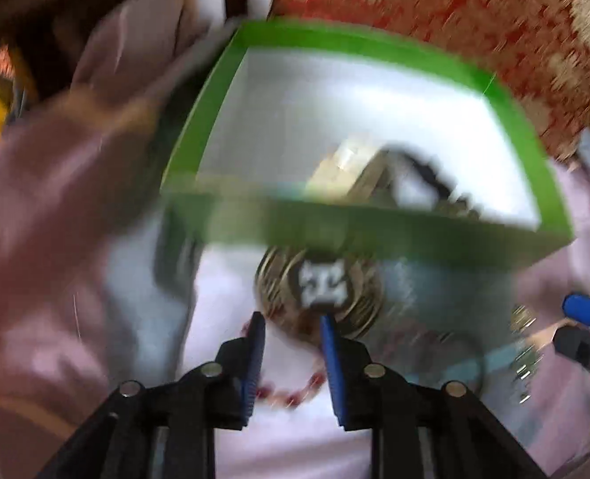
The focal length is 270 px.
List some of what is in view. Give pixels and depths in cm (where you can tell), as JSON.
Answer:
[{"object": "pale cloth", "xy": [283, 456], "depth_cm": 11.7}, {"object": "red beaded strand", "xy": [296, 394]}, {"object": "green-rimmed box", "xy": [199, 115], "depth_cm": 14.2}]

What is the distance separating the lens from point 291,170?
0.21m

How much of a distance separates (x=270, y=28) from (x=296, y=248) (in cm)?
21.3

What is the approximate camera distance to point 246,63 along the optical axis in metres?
0.23

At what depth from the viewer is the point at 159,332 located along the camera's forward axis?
13.9 centimetres

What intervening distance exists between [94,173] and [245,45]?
0.20 metres

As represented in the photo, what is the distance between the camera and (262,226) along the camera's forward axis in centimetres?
14.7

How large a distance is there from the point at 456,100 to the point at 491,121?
49 millimetres

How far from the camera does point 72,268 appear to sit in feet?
0.38

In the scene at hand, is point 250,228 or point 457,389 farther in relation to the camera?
point 250,228

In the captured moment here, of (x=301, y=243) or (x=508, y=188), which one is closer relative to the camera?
(x=301, y=243)

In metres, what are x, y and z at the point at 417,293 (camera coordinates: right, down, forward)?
(0.085, 0.036, 0.172)

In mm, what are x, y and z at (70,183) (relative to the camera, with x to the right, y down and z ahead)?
(-105, -28, 93)

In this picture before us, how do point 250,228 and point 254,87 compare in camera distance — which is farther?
point 254,87

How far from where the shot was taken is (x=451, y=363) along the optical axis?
0.15 metres

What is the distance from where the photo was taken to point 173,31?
139 mm

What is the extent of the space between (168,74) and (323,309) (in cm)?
17.1

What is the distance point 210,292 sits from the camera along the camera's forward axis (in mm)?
161
